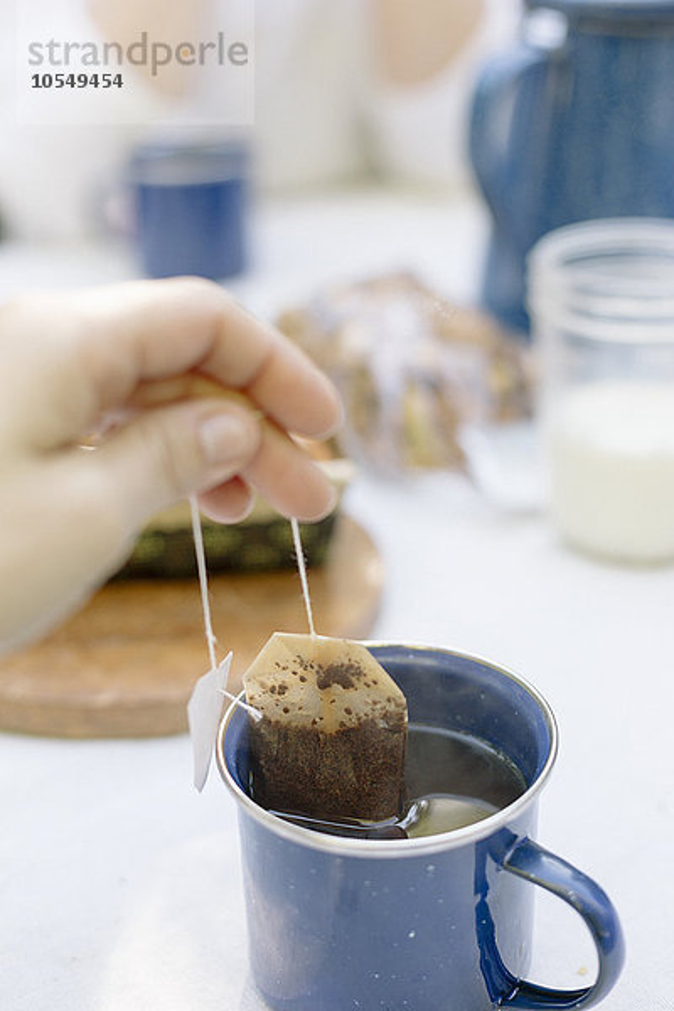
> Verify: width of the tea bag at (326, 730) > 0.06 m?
No.
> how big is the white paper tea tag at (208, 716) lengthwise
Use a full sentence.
The maximum extent of the white paper tea tag at (208, 716) is roughly 0.040 m.
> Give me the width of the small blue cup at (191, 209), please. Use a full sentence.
The physical width of the small blue cup at (191, 209) comes out to 0.078 m.
